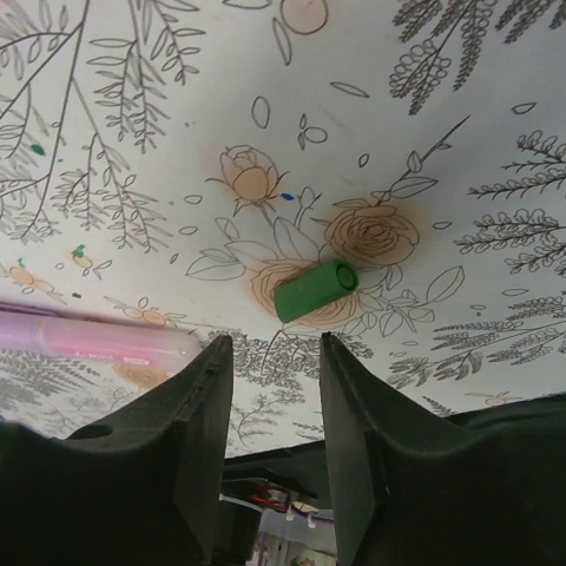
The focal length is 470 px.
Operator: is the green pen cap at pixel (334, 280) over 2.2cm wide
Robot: no
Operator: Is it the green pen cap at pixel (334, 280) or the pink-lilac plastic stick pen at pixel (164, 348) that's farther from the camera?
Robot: the pink-lilac plastic stick pen
